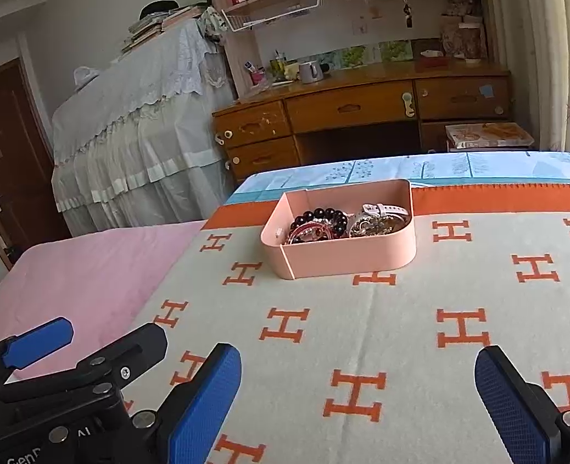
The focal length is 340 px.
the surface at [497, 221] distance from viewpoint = 354 mm
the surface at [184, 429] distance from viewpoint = 72 mm
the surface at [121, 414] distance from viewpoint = 91 mm
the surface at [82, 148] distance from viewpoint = 1824 mm
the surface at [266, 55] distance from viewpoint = 1669 mm
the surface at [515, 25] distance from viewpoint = 778 mm
